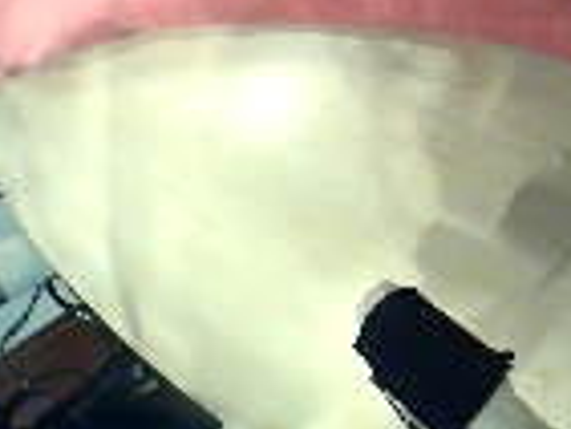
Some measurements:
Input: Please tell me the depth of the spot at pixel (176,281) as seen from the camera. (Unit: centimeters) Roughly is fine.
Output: 21 centimeters
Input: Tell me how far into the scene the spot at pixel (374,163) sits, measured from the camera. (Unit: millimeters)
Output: 109 millimeters
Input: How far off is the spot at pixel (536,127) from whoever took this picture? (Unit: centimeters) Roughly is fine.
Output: 8 centimeters
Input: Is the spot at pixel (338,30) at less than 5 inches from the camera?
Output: yes
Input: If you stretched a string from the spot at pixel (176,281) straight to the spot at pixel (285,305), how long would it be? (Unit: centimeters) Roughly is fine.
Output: 9 centimeters
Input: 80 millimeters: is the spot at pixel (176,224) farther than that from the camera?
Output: yes
